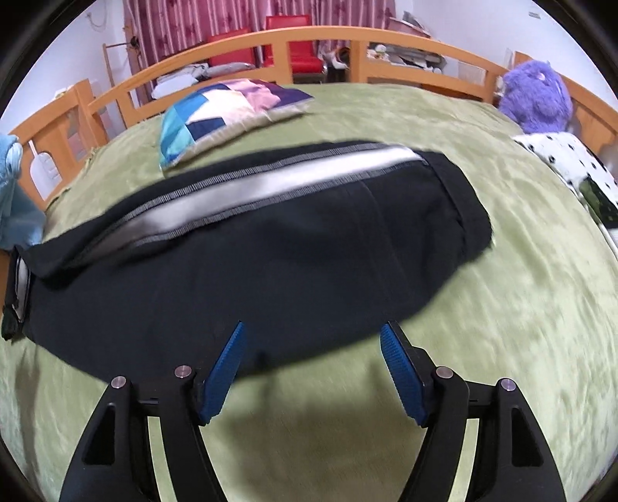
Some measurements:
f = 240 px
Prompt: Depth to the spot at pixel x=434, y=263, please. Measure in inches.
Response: 7.6

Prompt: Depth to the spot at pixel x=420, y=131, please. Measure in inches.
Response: 17.0

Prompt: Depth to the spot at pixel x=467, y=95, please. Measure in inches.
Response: 27.4

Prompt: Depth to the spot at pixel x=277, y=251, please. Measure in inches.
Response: 8.5

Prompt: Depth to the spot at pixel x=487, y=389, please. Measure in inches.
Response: 2.5

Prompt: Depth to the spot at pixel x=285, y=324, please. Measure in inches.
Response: 7.0

